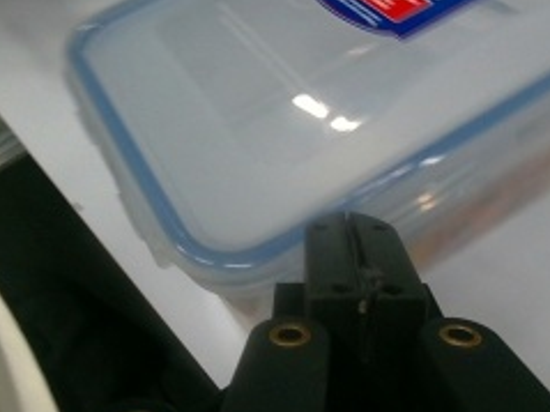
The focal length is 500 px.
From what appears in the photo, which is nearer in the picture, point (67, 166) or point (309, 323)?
point (309, 323)

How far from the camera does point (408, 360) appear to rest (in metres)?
0.075

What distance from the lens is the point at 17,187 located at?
30.9 centimetres

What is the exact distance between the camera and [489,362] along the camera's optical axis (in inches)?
2.49

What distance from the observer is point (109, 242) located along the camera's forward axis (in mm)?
199

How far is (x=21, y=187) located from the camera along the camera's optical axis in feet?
1.011

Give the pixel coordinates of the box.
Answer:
(362, 97)

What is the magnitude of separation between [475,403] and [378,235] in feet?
0.137

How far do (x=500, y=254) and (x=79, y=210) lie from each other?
0.165 metres

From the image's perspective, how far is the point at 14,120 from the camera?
25.8 centimetres

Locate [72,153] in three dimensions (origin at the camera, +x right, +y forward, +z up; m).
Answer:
(-0.093, 0.235, 0.024)

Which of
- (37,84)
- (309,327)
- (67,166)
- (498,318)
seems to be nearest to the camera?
(309,327)

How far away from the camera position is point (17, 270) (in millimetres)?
264

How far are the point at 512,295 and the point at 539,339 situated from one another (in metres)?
0.016

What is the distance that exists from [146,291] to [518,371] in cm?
14.4

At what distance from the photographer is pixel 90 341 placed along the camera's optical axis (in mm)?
234

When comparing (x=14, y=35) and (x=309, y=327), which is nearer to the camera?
(x=309, y=327)

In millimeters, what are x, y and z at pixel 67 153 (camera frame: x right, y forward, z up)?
(-95, 236, 24)
